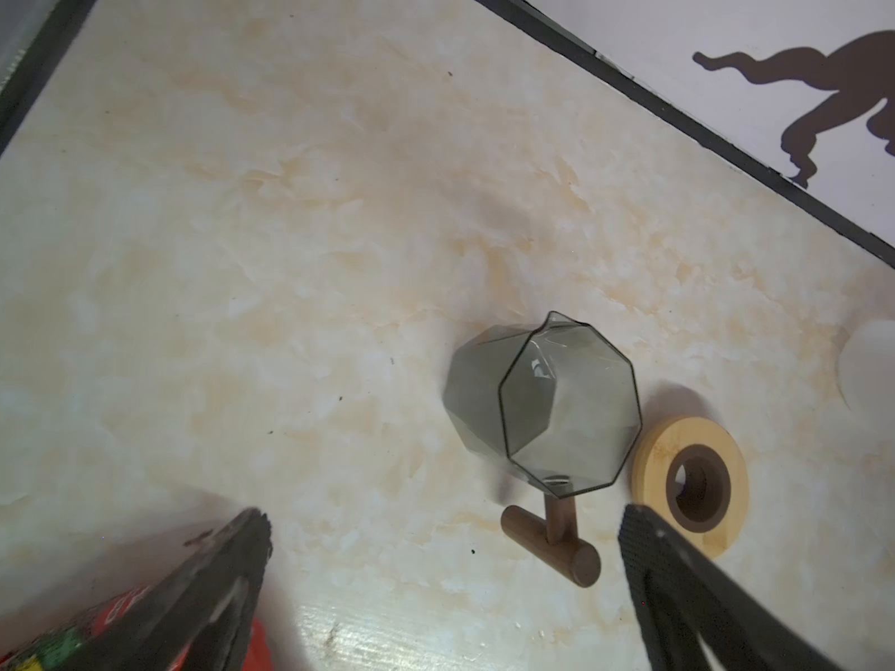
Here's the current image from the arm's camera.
Q1. How far does the TCP still need to travel forward to reach the level of the brown handle?
A1. 2.9 inches

Q2. How much left-right adjustment before the fingers are lined up with the brown handle?
A2. right by 2.4 inches

